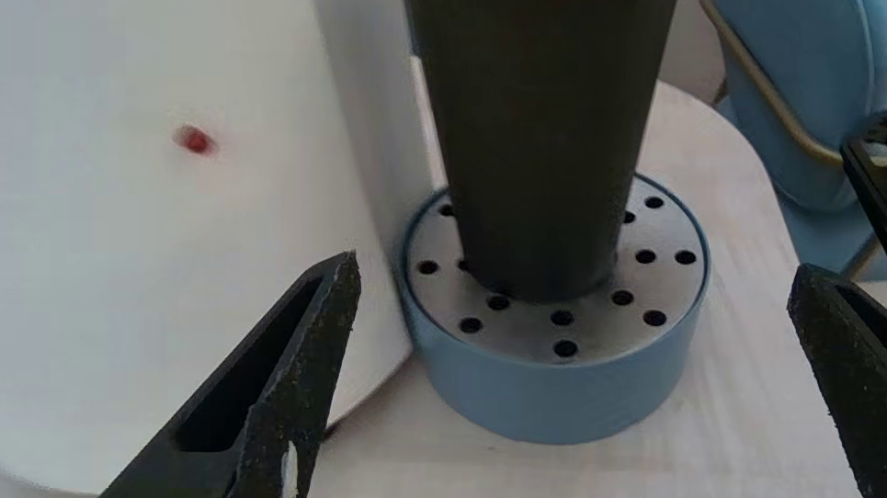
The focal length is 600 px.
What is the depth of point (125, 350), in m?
0.169
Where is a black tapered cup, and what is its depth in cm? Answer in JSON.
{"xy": [533, 124], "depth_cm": 16.9}
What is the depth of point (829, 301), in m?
0.108
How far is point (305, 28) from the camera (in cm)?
15.2
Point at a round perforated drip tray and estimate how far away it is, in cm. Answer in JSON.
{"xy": [566, 390], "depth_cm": 21.2}
